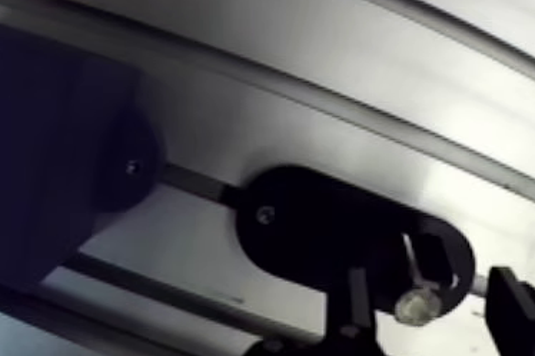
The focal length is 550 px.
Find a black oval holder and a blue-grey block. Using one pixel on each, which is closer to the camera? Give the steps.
Black oval holder: at (302, 226), depth: about 21.6 cm
Blue-grey block: at (16, 162), depth: about 14.1 cm
Depths: 14.1 < 21.6
Closer to the camera: blue-grey block
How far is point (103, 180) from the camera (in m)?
0.201
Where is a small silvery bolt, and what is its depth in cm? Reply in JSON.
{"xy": [414, 303], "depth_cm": 18.6}
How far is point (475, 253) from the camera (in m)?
0.239
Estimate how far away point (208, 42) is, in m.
0.205
